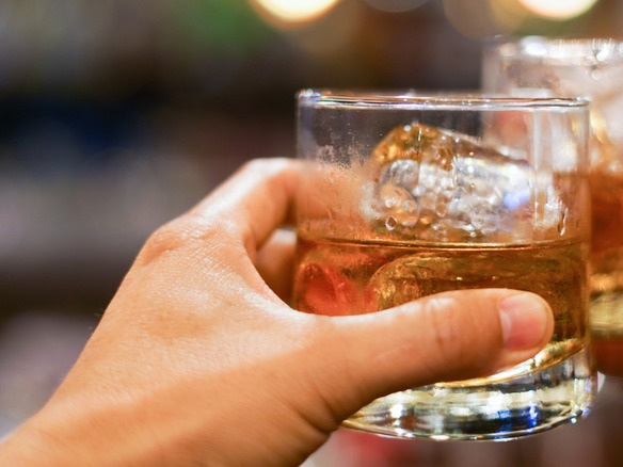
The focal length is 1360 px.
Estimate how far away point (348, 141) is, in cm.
38.6
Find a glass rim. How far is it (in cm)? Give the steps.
Pixel: (433, 99)
Endpoints: (297, 97), (589, 103)
Span in pixels = sqrt((589 - 297)^2 + (103 - 97)^2) = 292 px
Actual span ≈ 8.1 cm
Distance from the camera = focal length * actual span / span in pixels = 1360 * 8.1 / 292 = 37.7 cm
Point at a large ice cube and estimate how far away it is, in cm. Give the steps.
Pixel: (454, 189)
Endpoints: (371, 176), (561, 206)
Span in pixels = sqrt((561 - 371)^2 + (206 - 176)^2) = 192 px
Actual span ≈ 5.4 cm
Distance from the camera = focal length * actual span / span in pixels = 1360 * 5.4 / 192 = 38.3 cm
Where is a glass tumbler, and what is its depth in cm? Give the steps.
Pixel: (450, 237)
Endpoints: (380, 96), (546, 429)
Span in pixels = sqrt((546 - 380)^2 + (429 - 96)^2) = 372 px
Actual span ≈ 10.4 cm
Distance from the camera = focal length * actual span / span in pixels = 1360 * 10.4 / 372 = 38.0 cm
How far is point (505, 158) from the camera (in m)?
0.384
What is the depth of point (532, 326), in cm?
35.8
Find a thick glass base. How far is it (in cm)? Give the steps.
Pixel: (486, 404)
Endpoints: (344, 425), (595, 387)
Span in pixels = sqrt((595 - 344)^2 + (425 - 387)^2) = 254 px
Actual span ≈ 7.0 cm
Distance from the camera = focal length * actual span / span in pixels = 1360 * 7.0 / 254 = 37.5 cm
